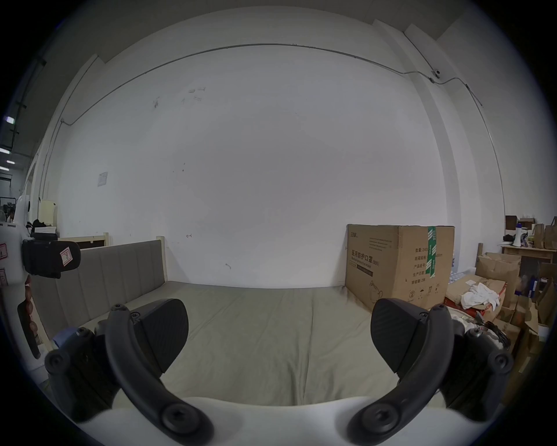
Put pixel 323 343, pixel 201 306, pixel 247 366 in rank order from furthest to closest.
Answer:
pixel 201 306 → pixel 323 343 → pixel 247 366

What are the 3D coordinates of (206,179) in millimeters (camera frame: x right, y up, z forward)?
(-561, 342, 1191)

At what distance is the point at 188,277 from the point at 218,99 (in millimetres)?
1616

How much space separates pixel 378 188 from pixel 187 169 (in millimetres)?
1606

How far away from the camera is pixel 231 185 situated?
119.4 centimetres

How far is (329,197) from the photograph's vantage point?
1.206m

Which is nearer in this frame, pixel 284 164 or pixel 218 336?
pixel 218 336

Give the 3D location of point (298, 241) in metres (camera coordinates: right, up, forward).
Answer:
(0.150, -0.135, 1.203)

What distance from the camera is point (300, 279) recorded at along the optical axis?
1.201 meters

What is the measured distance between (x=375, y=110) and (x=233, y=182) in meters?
1.546

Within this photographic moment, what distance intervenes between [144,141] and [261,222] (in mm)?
1485

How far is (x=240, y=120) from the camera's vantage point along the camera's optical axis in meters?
1.196

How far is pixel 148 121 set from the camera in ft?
3.863

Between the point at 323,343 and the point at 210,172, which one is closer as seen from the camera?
the point at 323,343

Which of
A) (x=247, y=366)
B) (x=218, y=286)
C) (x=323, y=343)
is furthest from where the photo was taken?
(x=218, y=286)

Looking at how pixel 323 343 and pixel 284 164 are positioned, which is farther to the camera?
pixel 284 164

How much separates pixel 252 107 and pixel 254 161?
52.9 centimetres

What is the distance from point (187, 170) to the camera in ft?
3.897

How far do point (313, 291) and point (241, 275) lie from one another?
55.1cm

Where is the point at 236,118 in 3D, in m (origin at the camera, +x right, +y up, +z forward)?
(-0.356, 0.890, 1.196)

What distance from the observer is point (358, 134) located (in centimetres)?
120.6

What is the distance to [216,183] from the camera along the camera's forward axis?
119.2 centimetres

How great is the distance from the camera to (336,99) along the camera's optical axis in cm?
120.2
